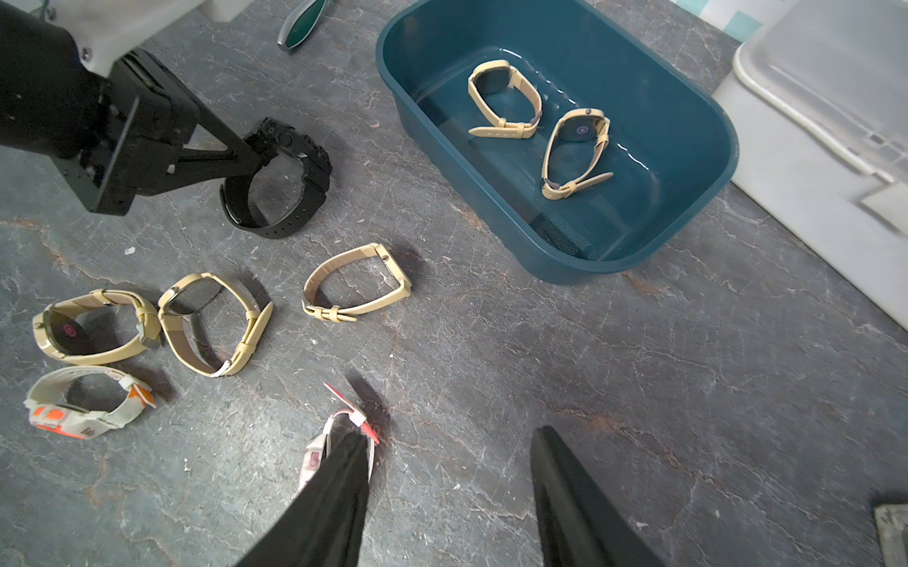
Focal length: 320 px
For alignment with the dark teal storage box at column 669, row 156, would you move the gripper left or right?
right
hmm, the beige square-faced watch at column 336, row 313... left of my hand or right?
left
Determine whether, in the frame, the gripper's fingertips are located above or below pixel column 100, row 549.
above
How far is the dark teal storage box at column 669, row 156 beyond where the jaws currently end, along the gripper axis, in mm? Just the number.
202
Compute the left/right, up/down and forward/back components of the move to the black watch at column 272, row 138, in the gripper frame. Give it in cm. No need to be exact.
left 13, up 7, forward 19
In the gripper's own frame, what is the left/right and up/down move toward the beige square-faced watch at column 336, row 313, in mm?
left 78, down 31
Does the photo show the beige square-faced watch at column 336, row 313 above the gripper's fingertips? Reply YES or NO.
YES
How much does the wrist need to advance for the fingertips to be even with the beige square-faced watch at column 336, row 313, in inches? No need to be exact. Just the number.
5
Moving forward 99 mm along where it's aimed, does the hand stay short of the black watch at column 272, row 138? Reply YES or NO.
YES
